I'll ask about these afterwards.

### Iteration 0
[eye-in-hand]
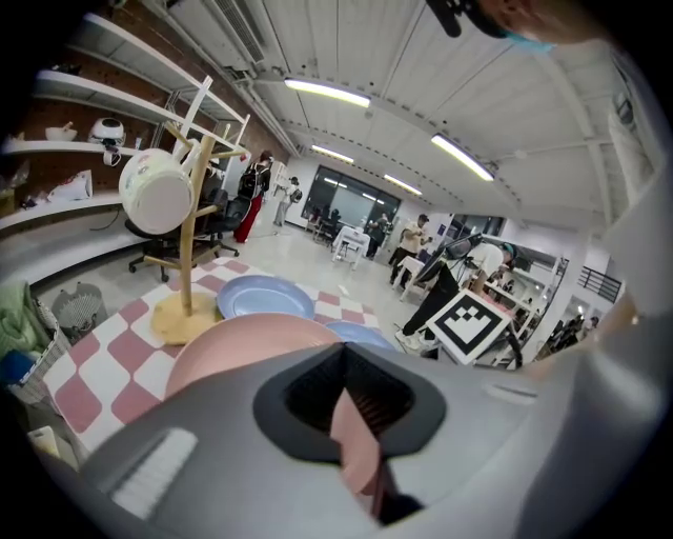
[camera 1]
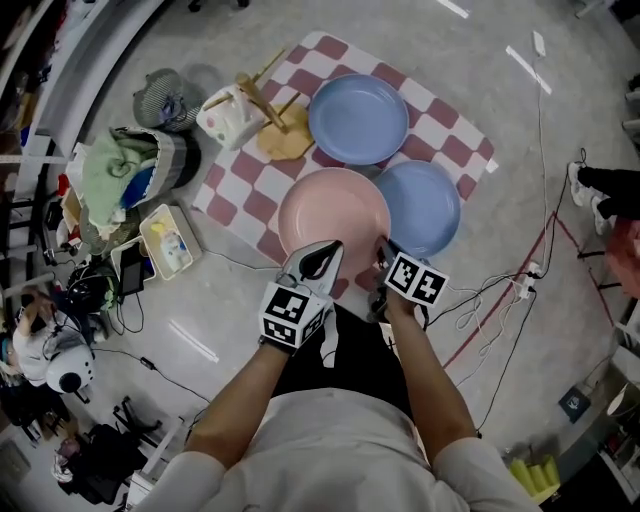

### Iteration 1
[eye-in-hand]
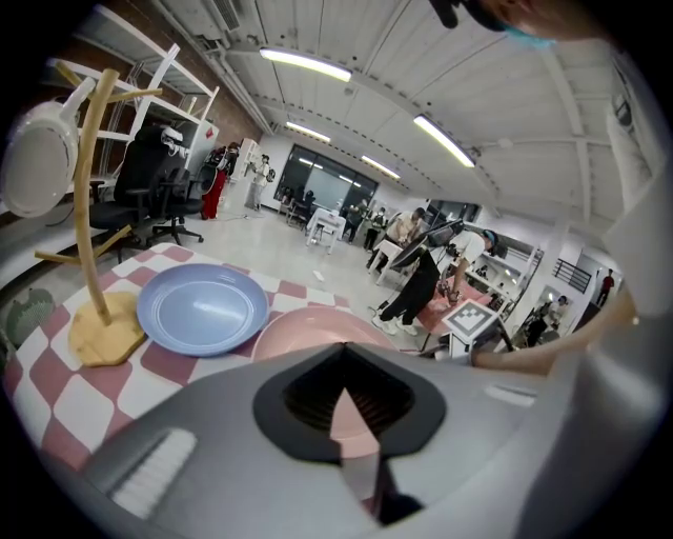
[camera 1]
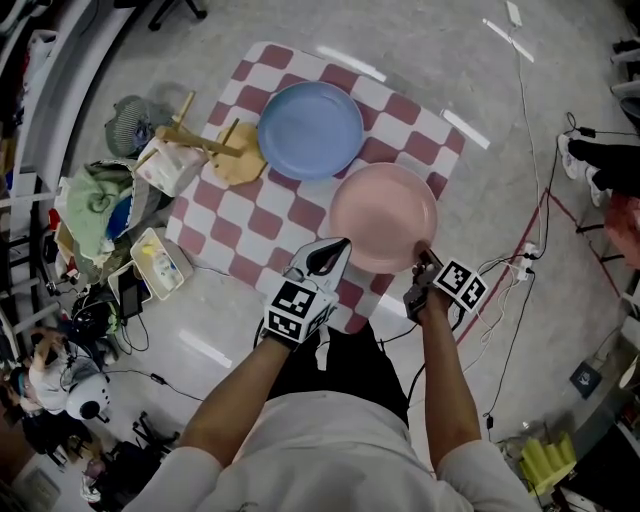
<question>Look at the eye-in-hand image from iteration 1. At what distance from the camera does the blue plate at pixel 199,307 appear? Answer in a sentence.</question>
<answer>The blue plate at pixel 199,307 sits 0.8 feet from the camera.</answer>
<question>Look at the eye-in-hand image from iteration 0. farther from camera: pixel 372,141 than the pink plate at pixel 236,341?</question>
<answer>yep</answer>
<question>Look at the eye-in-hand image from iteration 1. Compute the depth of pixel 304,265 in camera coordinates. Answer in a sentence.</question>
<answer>The camera is separated from pixel 304,265 by 7.5 feet.</answer>
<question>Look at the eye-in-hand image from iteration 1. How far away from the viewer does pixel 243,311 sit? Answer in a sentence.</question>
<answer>The distance between the lens and pixel 243,311 is 1.0 feet.</answer>
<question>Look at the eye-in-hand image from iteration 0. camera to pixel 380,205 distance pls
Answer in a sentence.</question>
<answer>Pixel 380,205 has a depth from the camera of 15.4 feet.</answer>
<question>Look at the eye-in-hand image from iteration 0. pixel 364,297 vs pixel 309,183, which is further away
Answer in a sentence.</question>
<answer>Between pixel 364,297 and pixel 309,183, the greater distance from the camera belongs to pixel 309,183.</answer>
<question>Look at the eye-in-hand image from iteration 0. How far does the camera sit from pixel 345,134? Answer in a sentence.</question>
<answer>Relative to the camera, pixel 345,134 sits at a depth of 10.5 feet.</answer>
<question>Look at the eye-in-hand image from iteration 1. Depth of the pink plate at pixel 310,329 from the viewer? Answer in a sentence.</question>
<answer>The distance from the camera to the pink plate at pixel 310,329 is 0.9 feet.</answer>
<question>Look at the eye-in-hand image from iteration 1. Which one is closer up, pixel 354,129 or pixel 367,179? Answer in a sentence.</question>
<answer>Of pixel 354,129 and pixel 367,179, nearest the camera position is pixel 354,129.</answer>
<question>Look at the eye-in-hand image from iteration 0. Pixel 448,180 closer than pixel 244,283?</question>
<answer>nope</answer>
